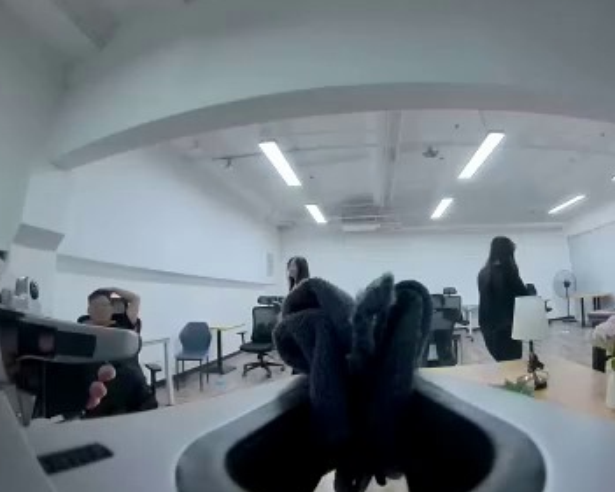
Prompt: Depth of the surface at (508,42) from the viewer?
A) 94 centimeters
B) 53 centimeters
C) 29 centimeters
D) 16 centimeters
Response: A)

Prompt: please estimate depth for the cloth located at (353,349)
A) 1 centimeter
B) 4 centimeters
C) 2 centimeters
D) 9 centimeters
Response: D)

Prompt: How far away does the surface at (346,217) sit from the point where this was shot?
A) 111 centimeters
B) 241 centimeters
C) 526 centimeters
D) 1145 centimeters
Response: C)

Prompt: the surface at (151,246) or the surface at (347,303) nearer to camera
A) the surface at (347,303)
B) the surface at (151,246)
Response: A)

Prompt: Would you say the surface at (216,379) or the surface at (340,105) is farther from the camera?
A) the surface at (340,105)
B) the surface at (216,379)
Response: B)

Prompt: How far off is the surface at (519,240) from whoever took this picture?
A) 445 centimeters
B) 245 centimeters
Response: A)

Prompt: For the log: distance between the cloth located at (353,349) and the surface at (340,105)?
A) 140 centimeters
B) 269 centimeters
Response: A)

